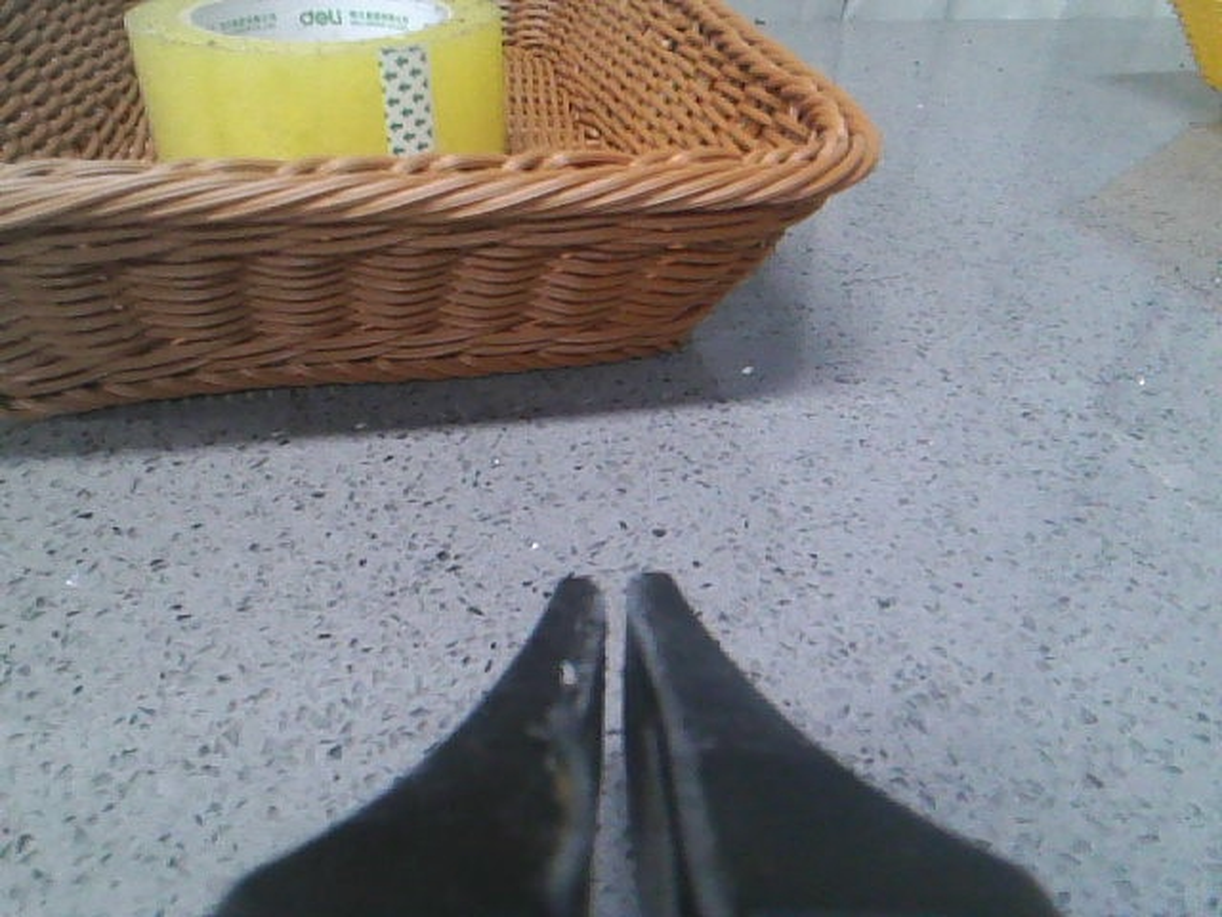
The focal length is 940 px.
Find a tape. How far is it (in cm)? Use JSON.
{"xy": [243, 77], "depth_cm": 25.4}
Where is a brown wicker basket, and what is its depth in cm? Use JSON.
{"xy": [281, 297], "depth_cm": 19.8}
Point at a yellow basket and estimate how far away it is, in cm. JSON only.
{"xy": [1203, 39], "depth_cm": 45.5}
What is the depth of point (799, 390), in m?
0.25
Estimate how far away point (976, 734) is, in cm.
16.2
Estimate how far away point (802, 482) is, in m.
0.22
